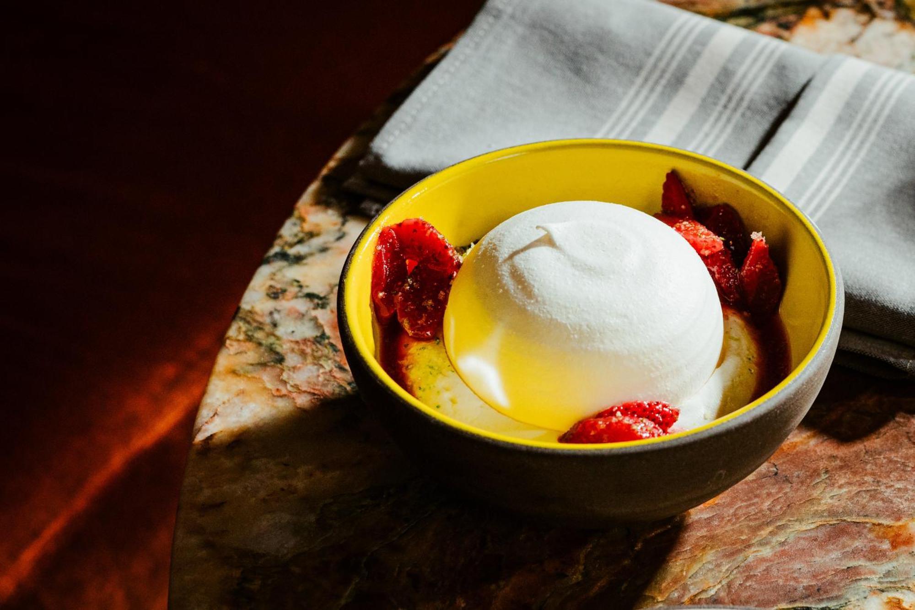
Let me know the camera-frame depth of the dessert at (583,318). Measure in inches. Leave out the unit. 15.1
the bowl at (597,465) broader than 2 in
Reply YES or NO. YES.
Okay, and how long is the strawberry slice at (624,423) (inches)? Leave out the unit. 1.4
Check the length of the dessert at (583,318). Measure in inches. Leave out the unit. 4.7
